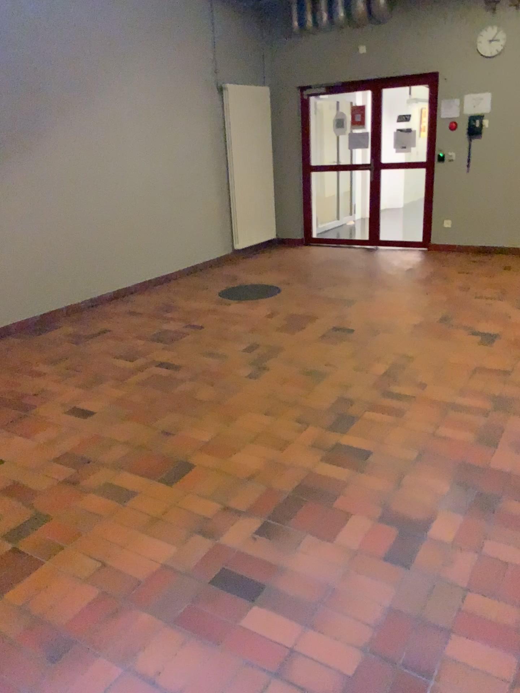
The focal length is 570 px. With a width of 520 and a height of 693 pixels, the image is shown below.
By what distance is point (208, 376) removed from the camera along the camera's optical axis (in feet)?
12.8

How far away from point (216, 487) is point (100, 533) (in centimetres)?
55

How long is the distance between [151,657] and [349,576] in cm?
73

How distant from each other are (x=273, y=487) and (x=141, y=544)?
2.13 feet

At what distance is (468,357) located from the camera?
3969 mm

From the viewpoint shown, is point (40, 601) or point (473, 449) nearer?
point (40, 601)

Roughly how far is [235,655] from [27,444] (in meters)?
1.85

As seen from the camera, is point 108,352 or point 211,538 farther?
point 108,352

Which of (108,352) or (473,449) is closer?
(473,449)

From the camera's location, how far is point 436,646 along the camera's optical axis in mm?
1768

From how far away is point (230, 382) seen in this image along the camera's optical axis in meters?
3.80

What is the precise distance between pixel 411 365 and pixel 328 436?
112cm

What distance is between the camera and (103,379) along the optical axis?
156 inches

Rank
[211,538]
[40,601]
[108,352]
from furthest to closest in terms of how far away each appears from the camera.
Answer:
[108,352]
[211,538]
[40,601]

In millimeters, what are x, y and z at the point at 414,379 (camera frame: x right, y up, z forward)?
(998, -257, 3682)

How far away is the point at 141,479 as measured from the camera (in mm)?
2732

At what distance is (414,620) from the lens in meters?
1.86

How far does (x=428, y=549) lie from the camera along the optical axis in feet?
7.14

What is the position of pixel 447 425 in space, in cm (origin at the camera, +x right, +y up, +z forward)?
(101, -46, 309)

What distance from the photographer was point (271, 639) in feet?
5.97

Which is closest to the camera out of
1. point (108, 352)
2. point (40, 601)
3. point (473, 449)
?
point (40, 601)

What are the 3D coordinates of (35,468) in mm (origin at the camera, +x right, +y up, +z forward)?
(-1120, -648, 2875)

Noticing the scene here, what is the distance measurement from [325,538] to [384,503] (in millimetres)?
351
